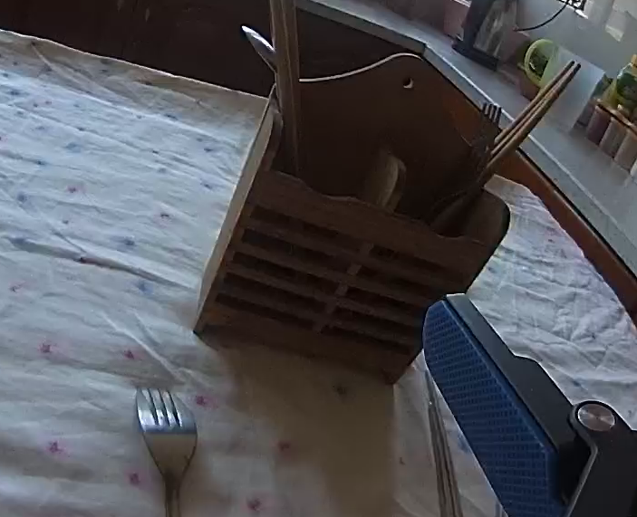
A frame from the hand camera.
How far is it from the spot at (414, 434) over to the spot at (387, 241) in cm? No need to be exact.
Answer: 13
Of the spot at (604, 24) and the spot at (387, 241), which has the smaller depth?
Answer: spot at (387, 241)
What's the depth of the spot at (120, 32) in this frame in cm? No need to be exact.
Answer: 117
